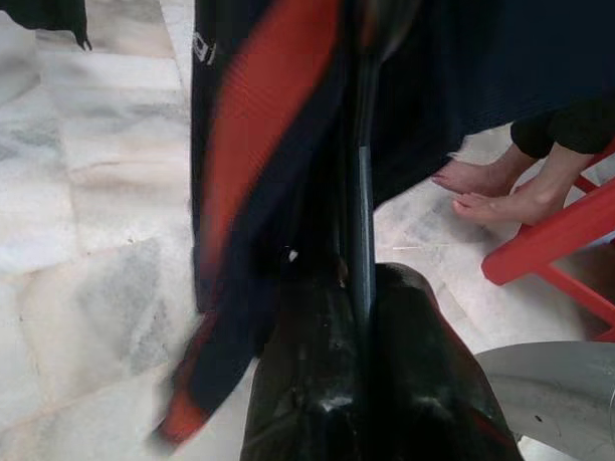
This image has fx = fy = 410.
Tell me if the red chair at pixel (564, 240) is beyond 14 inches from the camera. yes
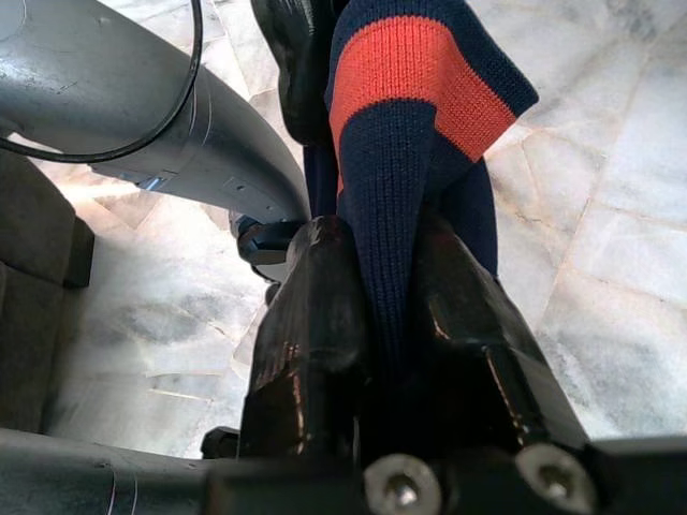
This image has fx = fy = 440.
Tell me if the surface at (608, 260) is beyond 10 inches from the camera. yes
